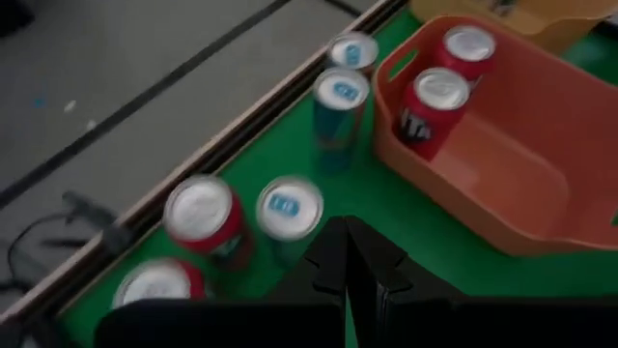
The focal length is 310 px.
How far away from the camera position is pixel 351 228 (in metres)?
0.09

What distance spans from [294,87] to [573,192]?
1.298ft

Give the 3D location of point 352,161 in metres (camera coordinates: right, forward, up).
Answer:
(0.056, 0.421, 0.021)

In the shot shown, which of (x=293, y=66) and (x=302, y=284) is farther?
(x=293, y=66)

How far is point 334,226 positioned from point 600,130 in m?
0.42

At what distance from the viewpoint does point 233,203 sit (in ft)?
0.87

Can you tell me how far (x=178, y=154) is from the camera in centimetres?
140.3

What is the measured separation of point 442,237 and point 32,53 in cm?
221.9

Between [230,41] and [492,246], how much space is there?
1.72 metres

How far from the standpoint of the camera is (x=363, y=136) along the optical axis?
17.27 inches

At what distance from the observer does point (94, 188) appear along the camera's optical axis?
1328mm

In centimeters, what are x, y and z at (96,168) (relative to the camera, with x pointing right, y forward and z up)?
(-95.1, 136.9, 3.8)

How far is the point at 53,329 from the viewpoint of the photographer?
318 millimetres

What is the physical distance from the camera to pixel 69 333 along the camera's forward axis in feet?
1.08

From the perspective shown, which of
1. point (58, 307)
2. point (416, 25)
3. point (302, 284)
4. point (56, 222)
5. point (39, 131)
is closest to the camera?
point (302, 284)

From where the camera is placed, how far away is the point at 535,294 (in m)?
0.35

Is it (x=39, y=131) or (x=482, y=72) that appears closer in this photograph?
(x=482, y=72)

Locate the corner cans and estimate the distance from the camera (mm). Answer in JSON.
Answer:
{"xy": [288, 209], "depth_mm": 248}
